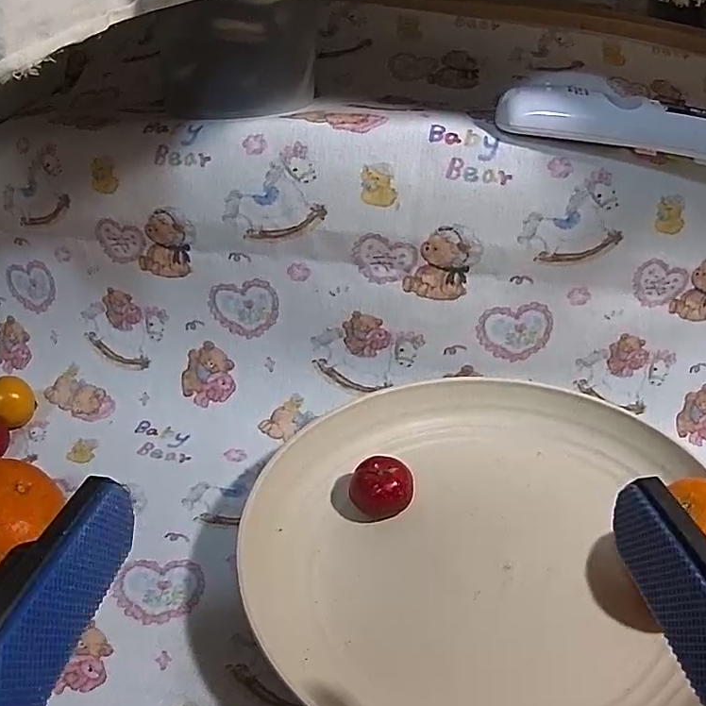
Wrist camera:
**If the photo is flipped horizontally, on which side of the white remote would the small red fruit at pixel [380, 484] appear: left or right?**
Right.

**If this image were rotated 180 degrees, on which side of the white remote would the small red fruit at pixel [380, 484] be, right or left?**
Right.

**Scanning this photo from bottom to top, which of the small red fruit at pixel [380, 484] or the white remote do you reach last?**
The white remote.

